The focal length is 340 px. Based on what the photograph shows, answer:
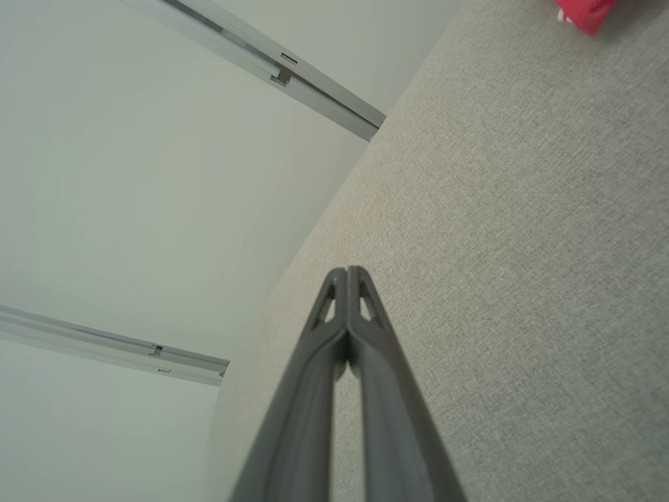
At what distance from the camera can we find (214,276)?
41.14 inches

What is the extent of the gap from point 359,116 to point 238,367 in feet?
1.943

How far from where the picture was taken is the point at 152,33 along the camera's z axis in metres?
0.646

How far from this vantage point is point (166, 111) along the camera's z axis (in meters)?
0.742

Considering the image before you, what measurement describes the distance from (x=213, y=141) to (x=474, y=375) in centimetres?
76.9

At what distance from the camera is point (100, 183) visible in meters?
0.827

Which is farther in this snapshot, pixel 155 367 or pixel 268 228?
pixel 155 367

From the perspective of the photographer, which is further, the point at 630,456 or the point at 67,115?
the point at 67,115

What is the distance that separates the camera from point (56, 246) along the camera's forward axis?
3.052 ft

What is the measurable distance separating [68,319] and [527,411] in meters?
1.350

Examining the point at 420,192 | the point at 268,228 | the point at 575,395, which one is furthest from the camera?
the point at 268,228

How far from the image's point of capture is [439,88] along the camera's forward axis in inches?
13.30

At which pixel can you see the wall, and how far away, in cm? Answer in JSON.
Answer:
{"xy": [65, 175], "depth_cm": 80.5}

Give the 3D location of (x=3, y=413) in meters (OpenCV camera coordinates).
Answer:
(-0.838, 0.412, 0.831)

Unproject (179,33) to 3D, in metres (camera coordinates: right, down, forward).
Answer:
(-0.300, -0.422, 0.654)

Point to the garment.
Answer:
(582, 10)

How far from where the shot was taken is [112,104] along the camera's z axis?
71.9cm

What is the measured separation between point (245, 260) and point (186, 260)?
0.556 feet

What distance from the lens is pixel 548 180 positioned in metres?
0.192
